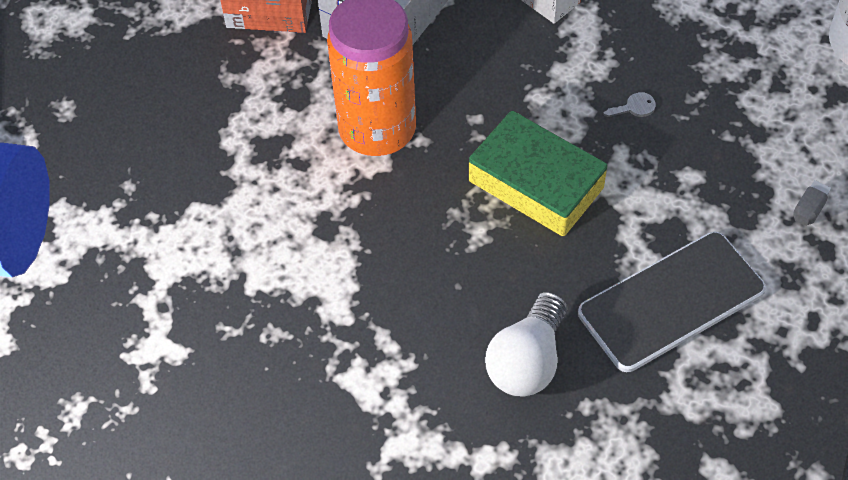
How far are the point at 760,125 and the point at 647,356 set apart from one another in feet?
0.86

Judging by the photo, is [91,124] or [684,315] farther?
[91,124]

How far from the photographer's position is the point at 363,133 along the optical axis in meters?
1.16

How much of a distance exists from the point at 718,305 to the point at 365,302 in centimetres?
28.7

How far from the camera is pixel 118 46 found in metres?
1.27

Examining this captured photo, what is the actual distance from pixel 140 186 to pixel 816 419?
0.60 m

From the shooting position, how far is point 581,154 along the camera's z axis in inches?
45.23

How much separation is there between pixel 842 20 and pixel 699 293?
0.30 metres

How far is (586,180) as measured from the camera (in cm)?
113.4

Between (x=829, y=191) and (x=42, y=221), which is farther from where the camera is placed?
(x=829, y=191)

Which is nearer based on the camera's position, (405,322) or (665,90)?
(405,322)

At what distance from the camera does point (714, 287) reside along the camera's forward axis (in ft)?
3.63

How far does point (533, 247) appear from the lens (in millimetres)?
1141

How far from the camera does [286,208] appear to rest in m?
1.17

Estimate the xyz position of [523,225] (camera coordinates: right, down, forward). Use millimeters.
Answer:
(84, -12, 1153)

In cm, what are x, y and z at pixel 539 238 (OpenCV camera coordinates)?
(9.7, -0.1, 114.5)

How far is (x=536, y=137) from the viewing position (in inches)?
45.65
